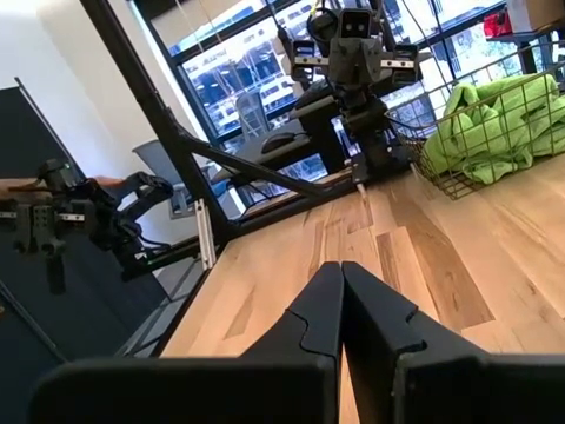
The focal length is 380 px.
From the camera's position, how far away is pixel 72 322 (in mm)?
2269

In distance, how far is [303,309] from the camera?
0.244ft

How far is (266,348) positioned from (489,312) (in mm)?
321

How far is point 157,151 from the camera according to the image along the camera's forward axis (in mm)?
3564

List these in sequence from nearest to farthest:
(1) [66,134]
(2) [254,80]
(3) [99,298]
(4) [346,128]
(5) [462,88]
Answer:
(5) [462,88] → (4) [346,128] → (3) [99,298] → (1) [66,134] → (2) [254,80]

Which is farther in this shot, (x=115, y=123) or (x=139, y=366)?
(x=115, y=123)

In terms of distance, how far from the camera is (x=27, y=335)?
2034 millimetres

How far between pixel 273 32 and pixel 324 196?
3.249 meters

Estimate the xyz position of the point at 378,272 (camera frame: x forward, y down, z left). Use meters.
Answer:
(0.454, 0.073, -0.117)

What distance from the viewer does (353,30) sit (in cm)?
56.5

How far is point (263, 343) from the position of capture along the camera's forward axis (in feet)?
0.207

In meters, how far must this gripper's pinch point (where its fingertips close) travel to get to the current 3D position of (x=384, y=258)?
0.386

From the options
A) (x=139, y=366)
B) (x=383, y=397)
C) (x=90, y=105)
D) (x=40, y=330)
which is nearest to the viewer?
(x=139, y=366)

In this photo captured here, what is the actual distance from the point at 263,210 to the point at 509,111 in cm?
53.1

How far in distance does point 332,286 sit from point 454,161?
1.760 ft

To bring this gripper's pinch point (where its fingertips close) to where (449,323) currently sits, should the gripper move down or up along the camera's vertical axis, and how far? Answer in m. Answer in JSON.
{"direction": "down", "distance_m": 0.080}

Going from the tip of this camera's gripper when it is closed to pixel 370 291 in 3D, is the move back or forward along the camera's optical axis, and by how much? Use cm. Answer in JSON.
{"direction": "back", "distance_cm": 2.5}

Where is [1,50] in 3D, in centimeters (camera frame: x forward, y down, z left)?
(268.5, -108.9, 188.4)

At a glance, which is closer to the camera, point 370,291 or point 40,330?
point 370,291

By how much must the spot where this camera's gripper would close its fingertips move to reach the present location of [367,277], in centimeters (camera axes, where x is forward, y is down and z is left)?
(-1.7, -0.3, -0.3)

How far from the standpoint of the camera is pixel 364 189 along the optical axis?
2.360ft

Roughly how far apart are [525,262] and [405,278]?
0.121m

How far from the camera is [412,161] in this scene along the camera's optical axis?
2.309 feet

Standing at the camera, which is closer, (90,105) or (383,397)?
(383,397)

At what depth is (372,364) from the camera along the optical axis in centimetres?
7.3

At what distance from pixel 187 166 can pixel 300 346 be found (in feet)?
2.475

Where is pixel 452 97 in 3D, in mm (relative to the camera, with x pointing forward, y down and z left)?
(547, -170, -252)
